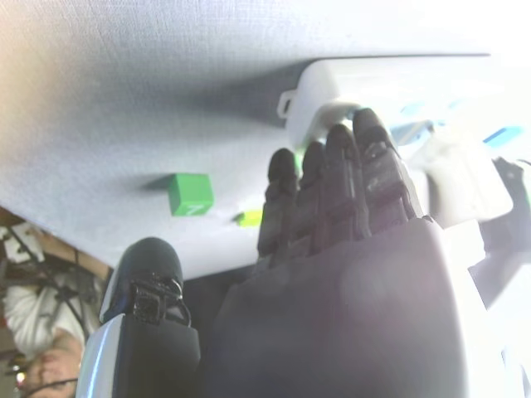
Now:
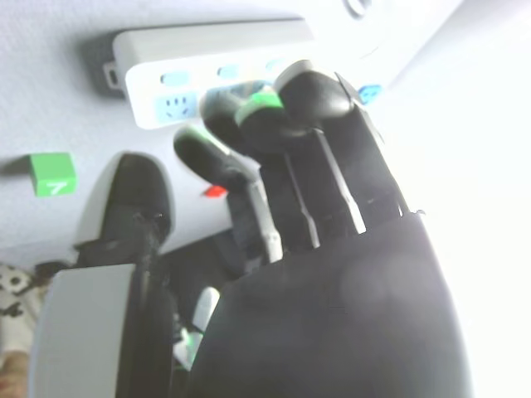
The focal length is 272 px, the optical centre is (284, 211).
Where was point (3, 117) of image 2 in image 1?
[170, 137]
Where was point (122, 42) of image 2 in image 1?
[315, 70]
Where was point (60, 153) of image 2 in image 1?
[201, 175]
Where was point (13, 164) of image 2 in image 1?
[158, 181]
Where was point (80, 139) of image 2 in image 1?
[223, 163]
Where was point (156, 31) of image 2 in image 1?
[352, 63]
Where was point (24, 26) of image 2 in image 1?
[232, 48]
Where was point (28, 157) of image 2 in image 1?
[174, 175]
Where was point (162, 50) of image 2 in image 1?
[360, 84]
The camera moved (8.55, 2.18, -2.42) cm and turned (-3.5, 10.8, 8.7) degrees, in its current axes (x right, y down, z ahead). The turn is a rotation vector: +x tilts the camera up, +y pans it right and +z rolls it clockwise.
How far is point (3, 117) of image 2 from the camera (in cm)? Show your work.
Match in image 1: (170, 137)
Lens distortion: too large to triangulate
Depth ≈ 19.8 cm
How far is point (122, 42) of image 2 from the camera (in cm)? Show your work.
Match in image 1: (315, 70)
Lens distortion: small
With the camera's turn undone = (315, 70) rotated by (3.5, -10.8, -8.7) degrees = (240, 48)
Disparity in x = 240 - 122 = 118 px
Pixels from centre = 240 - 284 = -44 px
Depth = (focal length * move right - pixels from centre * move ahead) / disparity = (272 * 8.55 - (-44) * (-2.42)) / 118 = (2325.6 - 106.48) / 118 = 2219.12 / 118 = 18.8 cm
